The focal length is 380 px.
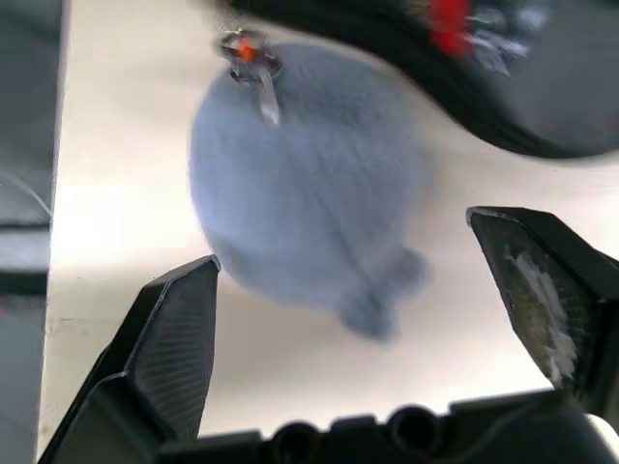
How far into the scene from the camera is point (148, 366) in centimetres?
6.6

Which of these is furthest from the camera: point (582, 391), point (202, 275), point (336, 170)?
point (336, 170)

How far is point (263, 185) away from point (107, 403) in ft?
0.28

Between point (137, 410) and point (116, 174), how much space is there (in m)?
0.10

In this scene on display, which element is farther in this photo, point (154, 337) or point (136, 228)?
point (136, 228)

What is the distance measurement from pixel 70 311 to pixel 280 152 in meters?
0.10

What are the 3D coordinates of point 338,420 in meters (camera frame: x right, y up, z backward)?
(0.006, -0.031, -0.062)

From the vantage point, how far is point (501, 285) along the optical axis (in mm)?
91

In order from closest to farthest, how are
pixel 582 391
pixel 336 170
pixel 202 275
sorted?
pixel 582 391
pixel 202 275
pixel 336 170

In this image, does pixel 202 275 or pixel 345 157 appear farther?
pixel 345 157

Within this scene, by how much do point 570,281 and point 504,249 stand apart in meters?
0.02

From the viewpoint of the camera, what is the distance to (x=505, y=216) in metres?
0.09

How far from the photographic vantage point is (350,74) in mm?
140

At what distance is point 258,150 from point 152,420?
0.09m

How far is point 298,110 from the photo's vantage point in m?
0.13

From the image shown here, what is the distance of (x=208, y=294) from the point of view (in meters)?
0.10

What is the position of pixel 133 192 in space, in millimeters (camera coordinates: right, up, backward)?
(-62, 14, -139)

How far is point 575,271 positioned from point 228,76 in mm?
116

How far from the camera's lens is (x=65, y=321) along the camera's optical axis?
14.1cm

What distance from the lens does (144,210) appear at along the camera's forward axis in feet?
0.46

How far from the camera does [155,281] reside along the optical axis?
8.3 cm

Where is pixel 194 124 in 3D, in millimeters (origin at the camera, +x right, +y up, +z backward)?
(-38, 38, -133)
